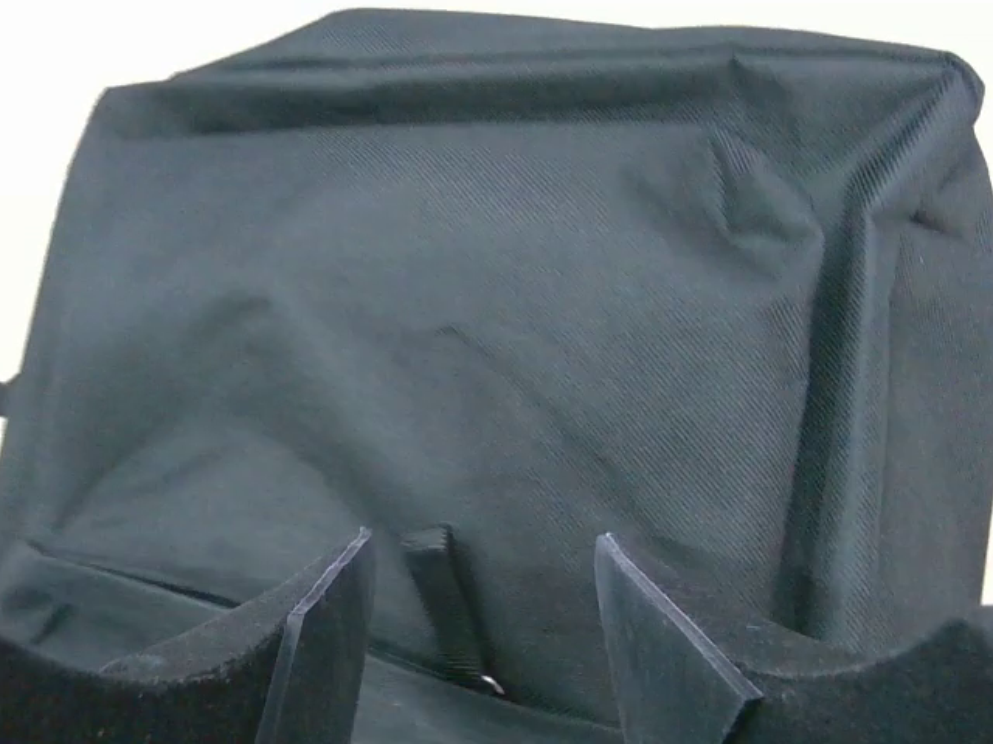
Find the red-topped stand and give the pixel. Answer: can't see any red-topped stand
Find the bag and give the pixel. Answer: (511, 296)
